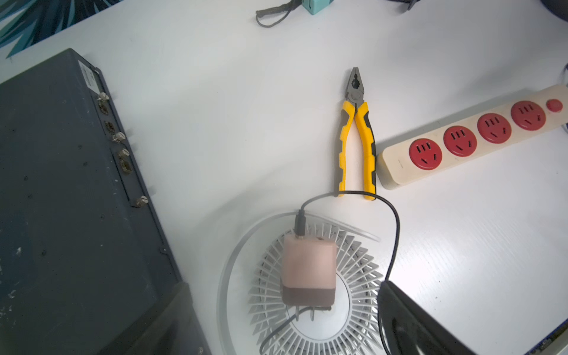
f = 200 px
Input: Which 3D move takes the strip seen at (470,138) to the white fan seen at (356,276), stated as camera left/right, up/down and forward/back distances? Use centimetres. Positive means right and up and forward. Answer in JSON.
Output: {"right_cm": -15.7, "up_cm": -12.7, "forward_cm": -5.7}
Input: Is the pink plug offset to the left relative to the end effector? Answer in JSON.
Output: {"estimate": false}
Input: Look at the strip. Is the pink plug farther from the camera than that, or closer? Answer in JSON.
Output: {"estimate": "closer"}
